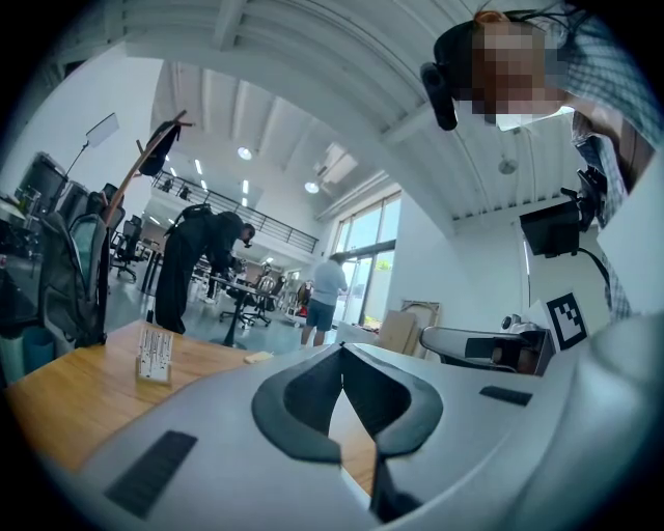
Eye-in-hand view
Note to self: check how much farther the spot at pixel x=377, y=239 is from the camera than the spot at pixel x=466, y=307. -> 8.3 feet
Range to the spot at pixel x=429, y=346? -> 0.5 feet
How much extra distance from the camera does the spot at pixel x=266, y=239 have compared with the spot at pixel x=377, y=258? -> 5.2 feet
Please report the distance between the lens and the spot at pixel x=378, y=136. -> 4.3 feet
Checking: how far is the spot at pixel x=409, y=229 from the spot at pixel x=378, y=136? -> 7.7 feet
